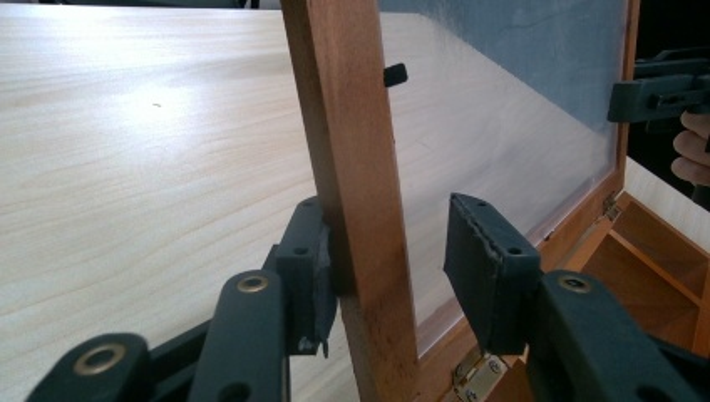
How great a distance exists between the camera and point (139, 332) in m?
0.145

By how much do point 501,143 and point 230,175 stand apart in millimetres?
151

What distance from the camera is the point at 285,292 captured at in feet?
0.235

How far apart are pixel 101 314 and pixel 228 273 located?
5.2cm

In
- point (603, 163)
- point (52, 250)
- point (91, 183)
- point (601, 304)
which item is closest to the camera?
point (601, 304)

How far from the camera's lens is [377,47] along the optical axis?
7.8cm

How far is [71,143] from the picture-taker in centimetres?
19.5

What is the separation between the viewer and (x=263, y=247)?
0.192 metres

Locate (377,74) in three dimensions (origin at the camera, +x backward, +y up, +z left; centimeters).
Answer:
(-7.9, 2.8, -0.5)

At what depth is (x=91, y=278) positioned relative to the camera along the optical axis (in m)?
0.153

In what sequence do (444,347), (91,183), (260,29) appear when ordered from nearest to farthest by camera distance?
(444,347) → (91,183) → (260,29)

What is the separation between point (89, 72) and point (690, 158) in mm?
422

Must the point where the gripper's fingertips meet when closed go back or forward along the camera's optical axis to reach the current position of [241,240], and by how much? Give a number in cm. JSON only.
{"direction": "forward", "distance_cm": 7.7}

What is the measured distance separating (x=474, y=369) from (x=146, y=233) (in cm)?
15.6

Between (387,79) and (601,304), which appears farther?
(387,79)

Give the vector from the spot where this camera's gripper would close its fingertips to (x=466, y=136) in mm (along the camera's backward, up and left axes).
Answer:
(-9, 29, -28)

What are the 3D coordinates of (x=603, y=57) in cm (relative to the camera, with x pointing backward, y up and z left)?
(-20.8, 8.3, -14.3)

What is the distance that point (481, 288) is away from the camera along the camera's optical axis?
77mm

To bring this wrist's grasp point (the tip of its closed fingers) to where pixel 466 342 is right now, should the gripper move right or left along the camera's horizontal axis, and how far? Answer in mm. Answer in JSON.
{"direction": "right", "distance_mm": 25}

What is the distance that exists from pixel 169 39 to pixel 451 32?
0.273 meters

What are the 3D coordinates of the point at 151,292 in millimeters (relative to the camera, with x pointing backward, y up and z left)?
(-158, -40, 89)

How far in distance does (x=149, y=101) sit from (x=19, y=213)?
0.105m

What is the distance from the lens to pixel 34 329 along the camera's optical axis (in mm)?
135

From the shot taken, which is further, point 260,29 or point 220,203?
point 260,29

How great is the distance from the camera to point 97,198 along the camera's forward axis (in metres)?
0.179

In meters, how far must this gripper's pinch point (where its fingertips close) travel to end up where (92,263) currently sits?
0.133
